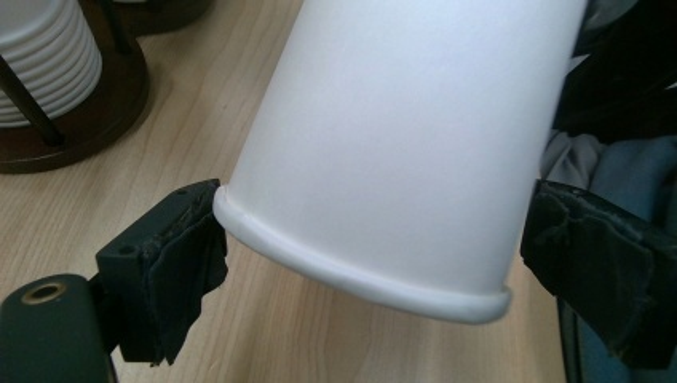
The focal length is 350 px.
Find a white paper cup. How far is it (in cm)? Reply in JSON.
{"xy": [377, 192], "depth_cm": 6.6}
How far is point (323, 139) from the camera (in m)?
0.068
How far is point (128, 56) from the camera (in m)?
0.191
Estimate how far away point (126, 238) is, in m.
0.067
